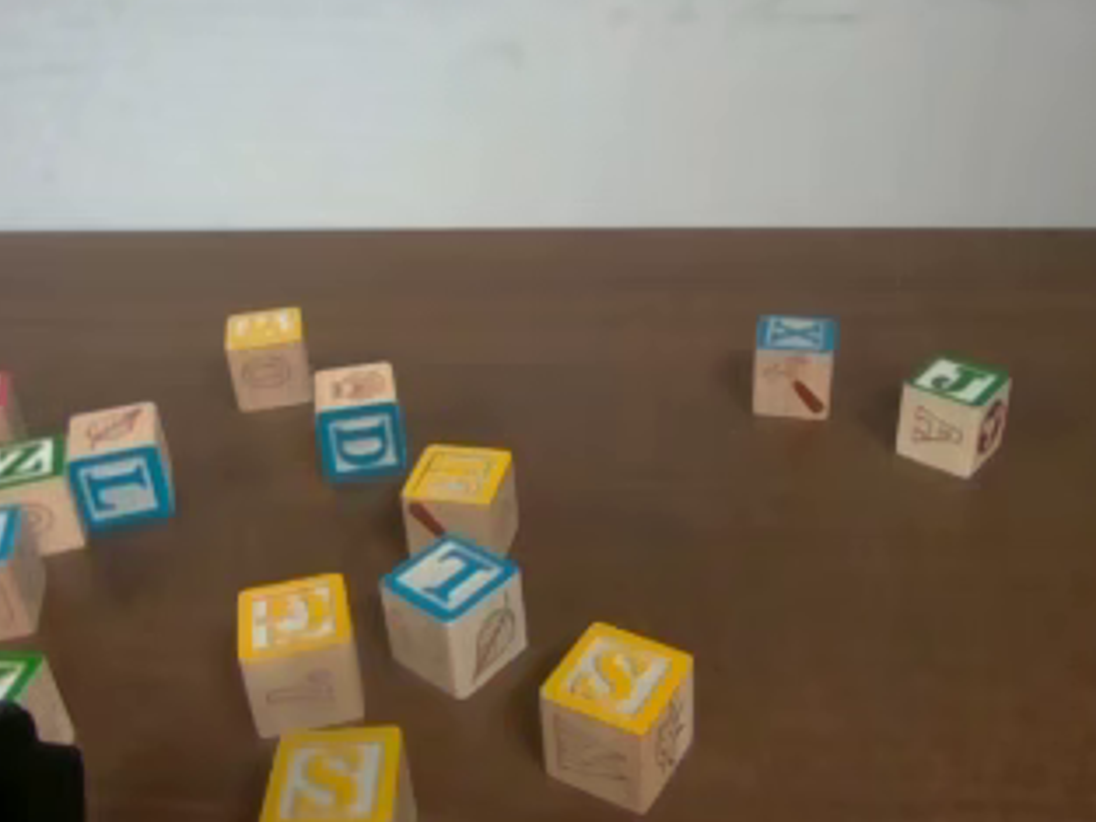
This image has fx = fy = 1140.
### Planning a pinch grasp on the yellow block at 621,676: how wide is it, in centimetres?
3.0 cm

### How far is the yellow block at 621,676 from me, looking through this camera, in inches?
11.6 in

